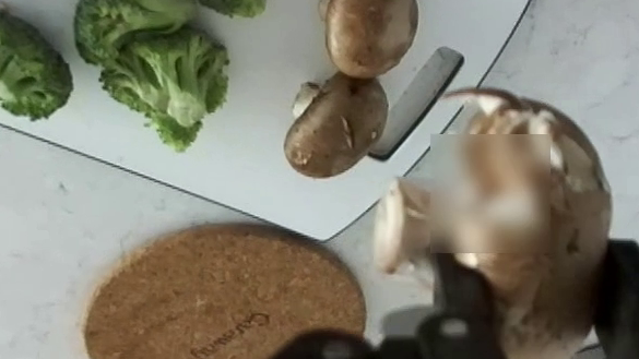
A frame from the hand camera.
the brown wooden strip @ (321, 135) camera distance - Not visible
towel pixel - Not found
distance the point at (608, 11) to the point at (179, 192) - 0.25 m
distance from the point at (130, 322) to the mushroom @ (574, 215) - 0.41 m
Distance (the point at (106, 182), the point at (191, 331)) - 0.12 m
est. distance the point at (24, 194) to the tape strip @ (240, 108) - Not visible
